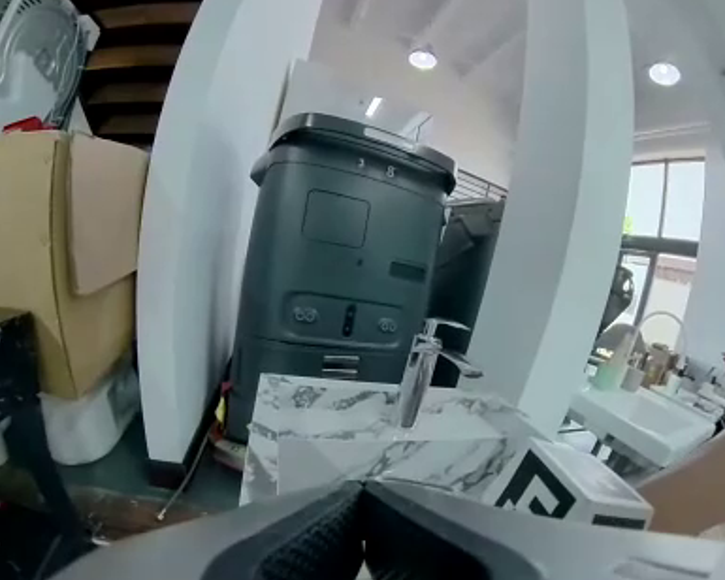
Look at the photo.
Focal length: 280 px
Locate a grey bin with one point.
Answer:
(336, 249)
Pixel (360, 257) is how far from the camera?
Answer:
Somewhere near 74cm.
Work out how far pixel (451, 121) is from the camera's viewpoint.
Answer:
It's 418cm away.
